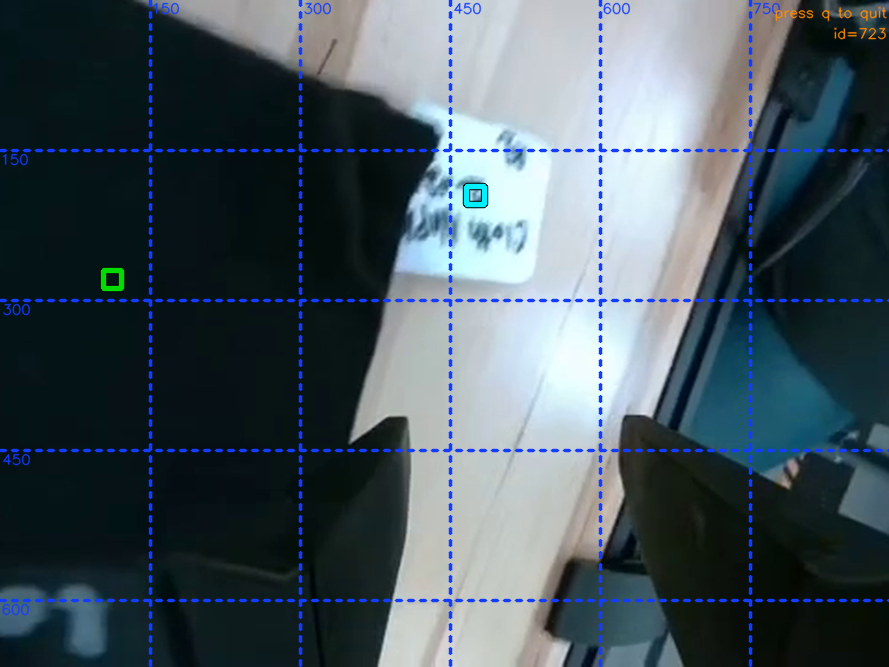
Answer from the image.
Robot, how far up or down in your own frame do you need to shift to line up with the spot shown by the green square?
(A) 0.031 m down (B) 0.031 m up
(B)
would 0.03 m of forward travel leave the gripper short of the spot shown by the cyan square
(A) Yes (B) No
(A)
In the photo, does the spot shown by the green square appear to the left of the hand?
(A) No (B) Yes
(B)
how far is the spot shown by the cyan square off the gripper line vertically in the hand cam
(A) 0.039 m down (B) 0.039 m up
(B)
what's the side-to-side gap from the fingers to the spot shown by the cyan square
0.009 m to the left
